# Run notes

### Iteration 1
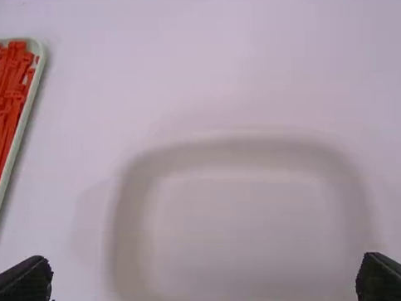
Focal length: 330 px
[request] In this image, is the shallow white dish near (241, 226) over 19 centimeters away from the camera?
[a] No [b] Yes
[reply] b
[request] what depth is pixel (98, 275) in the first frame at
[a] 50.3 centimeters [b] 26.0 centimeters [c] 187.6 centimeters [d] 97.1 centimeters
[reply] b
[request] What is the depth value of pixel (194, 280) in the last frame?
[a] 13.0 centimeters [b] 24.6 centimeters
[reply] b

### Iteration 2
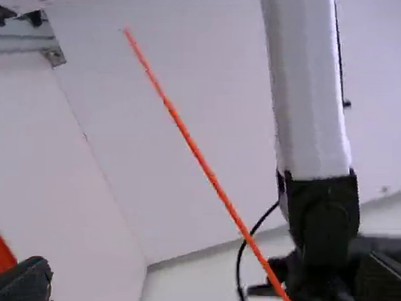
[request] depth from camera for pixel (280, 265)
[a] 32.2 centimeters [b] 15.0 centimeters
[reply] a
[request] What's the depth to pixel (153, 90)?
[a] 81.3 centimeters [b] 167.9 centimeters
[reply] a

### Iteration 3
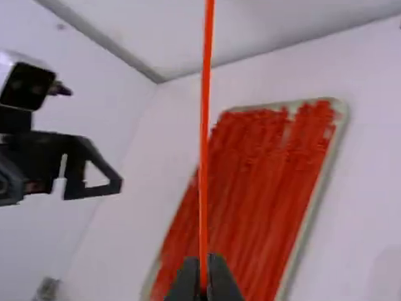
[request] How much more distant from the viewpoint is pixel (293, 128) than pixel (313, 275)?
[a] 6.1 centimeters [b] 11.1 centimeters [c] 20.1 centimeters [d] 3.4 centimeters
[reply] b
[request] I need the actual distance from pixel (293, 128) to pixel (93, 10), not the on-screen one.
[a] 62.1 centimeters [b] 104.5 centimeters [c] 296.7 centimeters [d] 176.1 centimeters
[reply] a
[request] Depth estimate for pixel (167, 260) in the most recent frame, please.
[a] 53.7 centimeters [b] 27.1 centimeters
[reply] a
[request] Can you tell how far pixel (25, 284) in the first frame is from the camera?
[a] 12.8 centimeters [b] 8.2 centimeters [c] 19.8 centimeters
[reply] b
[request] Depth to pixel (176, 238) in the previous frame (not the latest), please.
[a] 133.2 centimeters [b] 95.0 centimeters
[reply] b
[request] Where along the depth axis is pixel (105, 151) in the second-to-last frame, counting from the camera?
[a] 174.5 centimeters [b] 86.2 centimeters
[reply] b
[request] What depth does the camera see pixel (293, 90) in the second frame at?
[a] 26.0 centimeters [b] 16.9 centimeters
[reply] a
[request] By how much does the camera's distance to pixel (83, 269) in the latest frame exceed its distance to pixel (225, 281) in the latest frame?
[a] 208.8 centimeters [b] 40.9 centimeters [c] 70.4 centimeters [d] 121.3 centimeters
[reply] c
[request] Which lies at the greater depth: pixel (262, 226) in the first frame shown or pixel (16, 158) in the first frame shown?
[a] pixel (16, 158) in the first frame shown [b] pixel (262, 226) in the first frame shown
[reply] a
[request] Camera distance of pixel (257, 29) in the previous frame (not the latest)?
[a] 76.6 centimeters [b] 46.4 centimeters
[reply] a
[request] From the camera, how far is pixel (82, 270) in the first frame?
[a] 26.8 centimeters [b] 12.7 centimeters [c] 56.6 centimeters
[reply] a
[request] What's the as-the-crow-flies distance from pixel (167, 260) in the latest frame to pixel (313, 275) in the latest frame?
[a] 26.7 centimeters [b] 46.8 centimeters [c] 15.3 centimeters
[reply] a
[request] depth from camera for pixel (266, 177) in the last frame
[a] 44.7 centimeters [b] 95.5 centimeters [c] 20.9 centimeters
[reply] a
